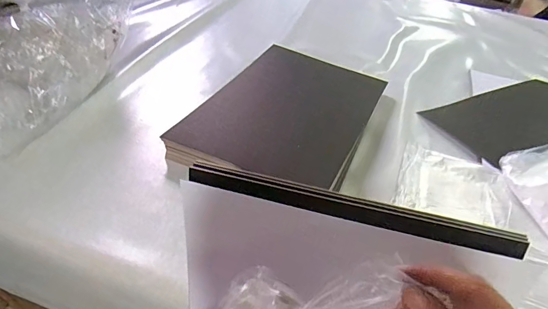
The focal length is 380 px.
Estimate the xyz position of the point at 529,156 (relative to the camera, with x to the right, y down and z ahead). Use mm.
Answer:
(392, 3, 582)

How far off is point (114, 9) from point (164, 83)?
145 millimetres

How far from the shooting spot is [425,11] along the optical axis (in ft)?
3.920

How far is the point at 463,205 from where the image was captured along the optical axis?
0.538m

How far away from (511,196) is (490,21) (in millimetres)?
854

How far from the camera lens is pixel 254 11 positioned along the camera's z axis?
101.5cm

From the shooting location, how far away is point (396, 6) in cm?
120.9

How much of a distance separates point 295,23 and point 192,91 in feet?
1.493

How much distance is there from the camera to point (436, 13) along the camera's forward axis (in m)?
1.177

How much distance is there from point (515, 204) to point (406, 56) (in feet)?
1.609

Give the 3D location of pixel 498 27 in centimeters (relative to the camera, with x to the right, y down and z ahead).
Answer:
(67.1, -37.8, 113.4)

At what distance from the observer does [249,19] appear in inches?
38.58

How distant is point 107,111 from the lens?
0.627 meters

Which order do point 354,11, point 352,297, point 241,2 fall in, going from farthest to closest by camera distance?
point 354,11
point 241,2
point 352,297

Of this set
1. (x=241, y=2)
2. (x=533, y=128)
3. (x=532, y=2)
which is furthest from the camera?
(x=532, y=2)

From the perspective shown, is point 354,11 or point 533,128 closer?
point 533,128

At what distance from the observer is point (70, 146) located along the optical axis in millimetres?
567

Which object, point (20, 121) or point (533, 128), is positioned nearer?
point (20, 121)

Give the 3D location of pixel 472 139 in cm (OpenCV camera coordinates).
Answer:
(46.1, -3.4, 88.5)

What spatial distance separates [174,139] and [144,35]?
41.4 cm

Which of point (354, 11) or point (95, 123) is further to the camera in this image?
point (354, 11)

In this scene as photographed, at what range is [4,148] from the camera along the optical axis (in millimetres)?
516

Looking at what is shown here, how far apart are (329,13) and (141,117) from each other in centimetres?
71.1
